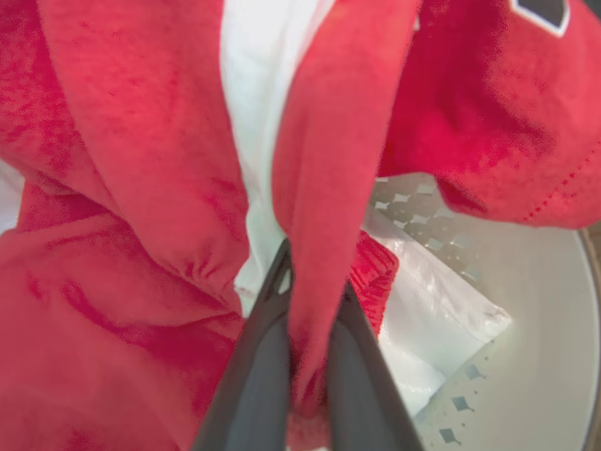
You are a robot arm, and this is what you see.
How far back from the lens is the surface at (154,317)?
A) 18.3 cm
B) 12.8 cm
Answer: B)
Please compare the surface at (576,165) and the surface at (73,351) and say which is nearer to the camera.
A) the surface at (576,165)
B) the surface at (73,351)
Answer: A)
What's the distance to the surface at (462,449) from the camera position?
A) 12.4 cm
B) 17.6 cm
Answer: A)
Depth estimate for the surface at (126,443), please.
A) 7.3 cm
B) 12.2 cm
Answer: B)
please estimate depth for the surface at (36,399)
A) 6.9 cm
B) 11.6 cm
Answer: B)
